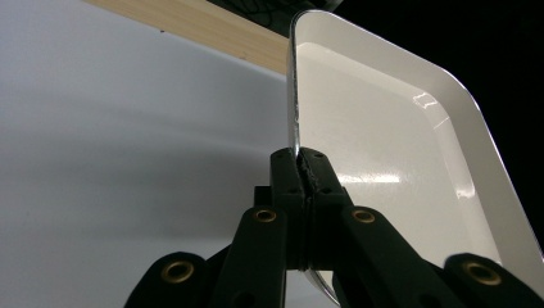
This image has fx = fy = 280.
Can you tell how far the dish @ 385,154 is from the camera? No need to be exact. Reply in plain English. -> Somewhere near 7 inches.
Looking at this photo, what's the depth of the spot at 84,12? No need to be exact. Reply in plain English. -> Estimated at 8 inches.
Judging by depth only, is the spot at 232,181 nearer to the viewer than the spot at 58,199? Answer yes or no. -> no
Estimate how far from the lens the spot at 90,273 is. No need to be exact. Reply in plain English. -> Roughly 6 inches from the viewpoint.
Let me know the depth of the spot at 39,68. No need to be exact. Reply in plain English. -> Around 7 inches.
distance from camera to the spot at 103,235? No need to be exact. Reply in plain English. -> Looks like 6 inches.
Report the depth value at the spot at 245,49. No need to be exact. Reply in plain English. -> I'd estimate 12 inches.
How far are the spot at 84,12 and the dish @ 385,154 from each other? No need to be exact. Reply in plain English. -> Roughly 9 inches in a straight line.
